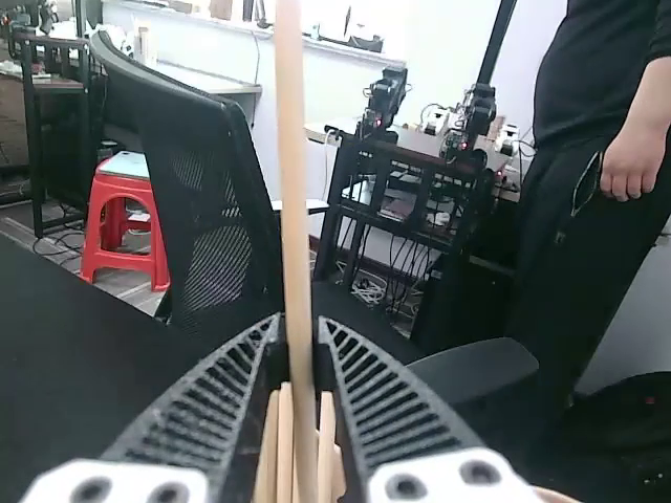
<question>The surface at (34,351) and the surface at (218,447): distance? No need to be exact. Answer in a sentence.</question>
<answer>Between the surface at (34,351) and the surface at (218,447), the distance is 0.4m.</answer>
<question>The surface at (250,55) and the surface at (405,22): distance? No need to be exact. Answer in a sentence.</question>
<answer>Between the surface at (250,55) and the surface at (405,22), the distance is 0.8m.</answer>
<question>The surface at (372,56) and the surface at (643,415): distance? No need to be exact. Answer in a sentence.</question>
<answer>Between the surface at (372,56) and the surface at (643,415), the distance is 1.5m.</answer>
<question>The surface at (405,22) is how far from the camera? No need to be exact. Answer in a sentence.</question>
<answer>Looking through the camera, the surface at (405,22) is about 1.8m away.</answer>
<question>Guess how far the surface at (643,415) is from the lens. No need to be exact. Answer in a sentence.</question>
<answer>In camera coordinates, the surface at (643,415) has a depth of 1.1m.</answer>
